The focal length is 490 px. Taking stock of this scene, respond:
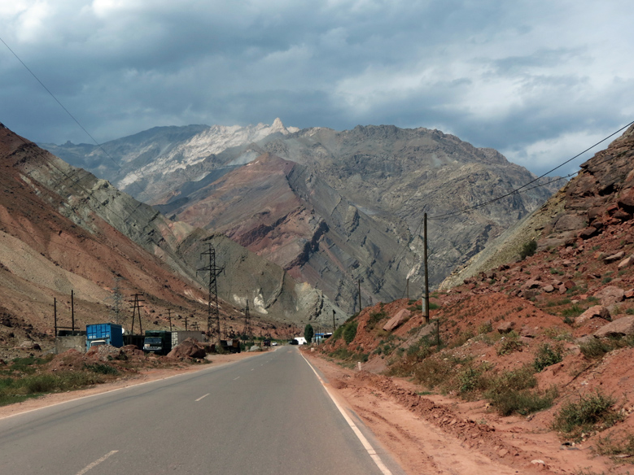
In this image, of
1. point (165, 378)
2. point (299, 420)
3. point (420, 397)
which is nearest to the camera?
point (299, 420)

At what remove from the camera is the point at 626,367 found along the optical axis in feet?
31.0

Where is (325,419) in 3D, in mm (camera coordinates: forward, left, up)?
(11858, -216, -4390)

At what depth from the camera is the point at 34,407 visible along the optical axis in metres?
14.8

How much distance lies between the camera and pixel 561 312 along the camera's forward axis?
20.8m

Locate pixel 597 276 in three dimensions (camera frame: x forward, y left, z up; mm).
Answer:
(26165, -14967, -2107)

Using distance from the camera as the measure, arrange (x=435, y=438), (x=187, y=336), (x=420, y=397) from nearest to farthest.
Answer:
(x=435, y=438), (x=420, y=397), (x=187, y=336)

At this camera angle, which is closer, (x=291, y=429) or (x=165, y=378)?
(x=291, y=429)

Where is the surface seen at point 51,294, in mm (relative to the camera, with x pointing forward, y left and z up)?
(78042, 42063, -8977)

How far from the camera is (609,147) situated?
48211 mm

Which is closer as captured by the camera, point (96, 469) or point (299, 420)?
point (96, 469)

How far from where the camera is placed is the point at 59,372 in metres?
24.4

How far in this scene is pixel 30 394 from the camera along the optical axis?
18.3 metres

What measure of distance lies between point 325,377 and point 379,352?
8109 millimetres

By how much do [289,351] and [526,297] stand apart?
5426 cm

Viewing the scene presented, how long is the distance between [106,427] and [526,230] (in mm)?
57968

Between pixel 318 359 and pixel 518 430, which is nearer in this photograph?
pixel 518 430

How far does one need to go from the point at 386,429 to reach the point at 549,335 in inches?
307

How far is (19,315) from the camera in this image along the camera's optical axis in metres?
64.2

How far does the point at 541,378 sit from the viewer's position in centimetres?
1215

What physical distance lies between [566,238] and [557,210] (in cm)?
1446

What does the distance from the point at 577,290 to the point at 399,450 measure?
20049mm

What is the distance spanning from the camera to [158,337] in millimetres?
55200
